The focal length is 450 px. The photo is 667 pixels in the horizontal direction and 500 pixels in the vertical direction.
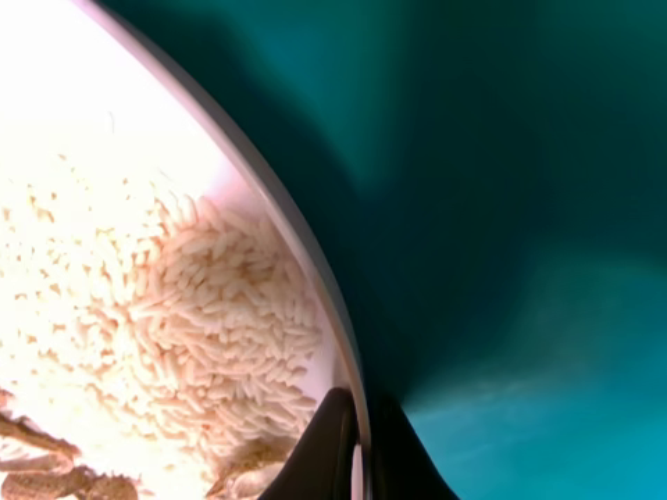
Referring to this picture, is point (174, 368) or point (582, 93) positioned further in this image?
point (174, 368)

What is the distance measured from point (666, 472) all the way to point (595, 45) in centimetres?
8.7

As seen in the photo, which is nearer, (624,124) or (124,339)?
(624,124)

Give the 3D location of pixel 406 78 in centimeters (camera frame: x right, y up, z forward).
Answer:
(1.1, 2.6, 6.8)

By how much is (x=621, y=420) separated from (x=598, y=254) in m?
0.038

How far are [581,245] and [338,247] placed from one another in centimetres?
4.2

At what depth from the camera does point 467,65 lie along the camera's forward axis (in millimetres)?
65

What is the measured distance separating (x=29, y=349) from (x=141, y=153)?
5.6 centimetres

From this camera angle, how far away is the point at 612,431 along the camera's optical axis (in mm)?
87

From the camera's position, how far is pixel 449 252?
0.079m

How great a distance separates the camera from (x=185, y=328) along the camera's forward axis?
90 mm

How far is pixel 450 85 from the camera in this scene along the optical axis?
6.7 cm

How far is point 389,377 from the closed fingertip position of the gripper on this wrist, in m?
0.010

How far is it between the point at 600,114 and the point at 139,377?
0.098 meters

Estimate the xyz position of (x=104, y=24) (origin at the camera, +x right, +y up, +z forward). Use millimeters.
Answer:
(-36, 36, 74)

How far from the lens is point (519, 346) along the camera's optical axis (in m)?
0.084

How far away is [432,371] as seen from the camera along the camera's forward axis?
0.093 m

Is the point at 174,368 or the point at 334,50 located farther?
the point at 174,368

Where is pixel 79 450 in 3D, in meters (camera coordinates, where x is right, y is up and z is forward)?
(-0.062, -0.049, 0.114)

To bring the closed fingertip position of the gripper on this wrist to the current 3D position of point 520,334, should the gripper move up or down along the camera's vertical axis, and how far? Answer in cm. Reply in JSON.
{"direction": "up", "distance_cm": 1.8}

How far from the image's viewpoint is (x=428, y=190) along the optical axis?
75 mm

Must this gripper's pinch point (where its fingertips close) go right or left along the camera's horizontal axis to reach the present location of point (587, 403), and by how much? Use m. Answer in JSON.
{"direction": "right", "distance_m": 0.045}

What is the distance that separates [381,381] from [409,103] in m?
0.058

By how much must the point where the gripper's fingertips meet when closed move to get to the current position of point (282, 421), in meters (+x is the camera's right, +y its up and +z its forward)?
(-0.016, -0.003, 0.003)

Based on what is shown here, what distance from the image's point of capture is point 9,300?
0.327ft
